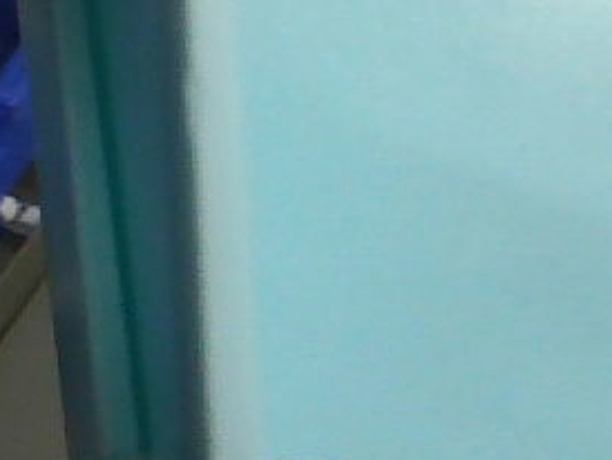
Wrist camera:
Q1. Now determine: point (423, 52) or point (130, 1), which is farther from the camera?
A1. point (423, 52)

Q2. How far off is the teal panel at (532, 177) from whoever took this picture in cm? Just the number.
A2. 21.0

Q3. Does the camera see point (45, 23) from a shorter distance than point (503, 72)?
A3. Yes.

Q4. Please tell me the depth of point (307, 74) as seen from the camera. Give it in cm. Just the number.
A4. 19.3

Q5. How far is point (246, 262) from where the picture was taken in cm? Just the number.
A5. 11.0

Q6. What depth does the camera see point (260, 108) at in cm? Just the number.
A6. 19.1

Q7. distance point (130, 1) and the teal panel at (532, 177)
Give it in cm. Just the number.
A7. 11.6

